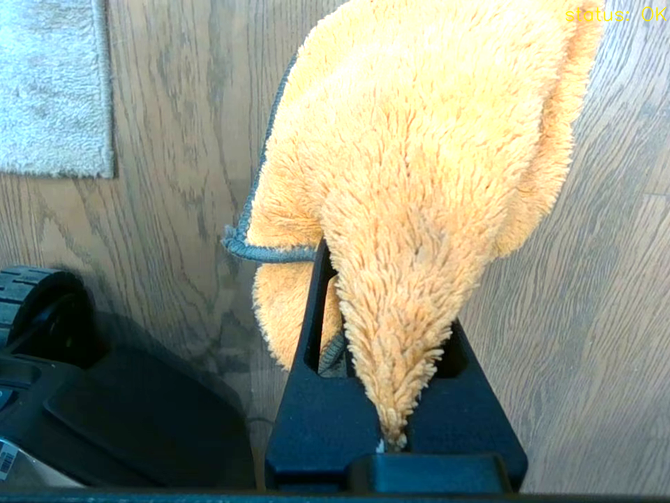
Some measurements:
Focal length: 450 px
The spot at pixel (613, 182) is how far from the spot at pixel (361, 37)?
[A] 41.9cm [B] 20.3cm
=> A
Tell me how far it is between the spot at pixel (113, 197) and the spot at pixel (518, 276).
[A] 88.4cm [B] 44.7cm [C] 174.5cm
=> B
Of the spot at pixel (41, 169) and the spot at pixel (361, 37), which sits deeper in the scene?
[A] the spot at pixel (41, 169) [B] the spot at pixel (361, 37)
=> A
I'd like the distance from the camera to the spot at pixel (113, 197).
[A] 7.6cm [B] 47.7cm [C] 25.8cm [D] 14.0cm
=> B
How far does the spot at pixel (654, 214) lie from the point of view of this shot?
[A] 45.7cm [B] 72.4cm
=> A
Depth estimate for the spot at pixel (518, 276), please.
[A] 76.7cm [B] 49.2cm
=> B
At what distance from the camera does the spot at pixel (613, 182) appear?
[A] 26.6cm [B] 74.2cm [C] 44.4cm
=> C
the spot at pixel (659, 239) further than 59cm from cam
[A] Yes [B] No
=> B
